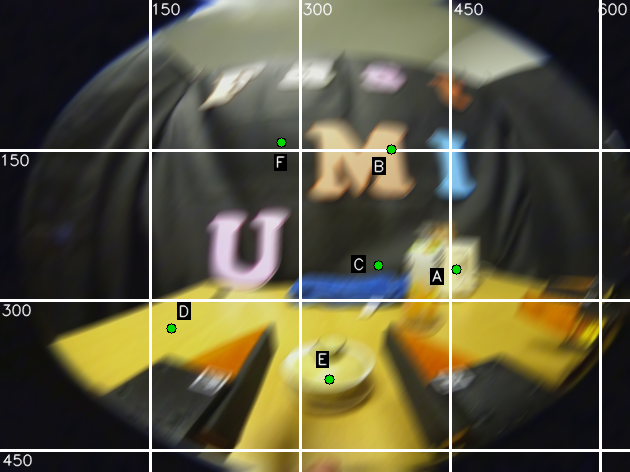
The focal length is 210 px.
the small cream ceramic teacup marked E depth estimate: 0.131 metres
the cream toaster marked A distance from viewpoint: 0.421 metres
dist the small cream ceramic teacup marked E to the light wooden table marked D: 0.333 metres
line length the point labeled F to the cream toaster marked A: 0.685 metres
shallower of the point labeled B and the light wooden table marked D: The light wooden table marked D
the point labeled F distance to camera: 0.647 metres
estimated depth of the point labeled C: 0.638 metres
